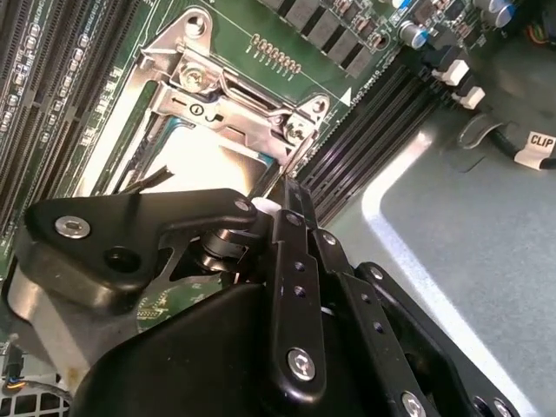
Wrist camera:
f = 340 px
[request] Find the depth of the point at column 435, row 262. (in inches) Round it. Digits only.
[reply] 6
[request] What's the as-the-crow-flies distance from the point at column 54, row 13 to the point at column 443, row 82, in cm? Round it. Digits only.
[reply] 13
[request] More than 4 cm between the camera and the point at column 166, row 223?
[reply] yes
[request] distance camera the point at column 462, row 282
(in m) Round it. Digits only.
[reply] 0.15
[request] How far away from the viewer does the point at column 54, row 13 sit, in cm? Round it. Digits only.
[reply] 9
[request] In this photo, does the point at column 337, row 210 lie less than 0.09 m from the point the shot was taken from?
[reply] no
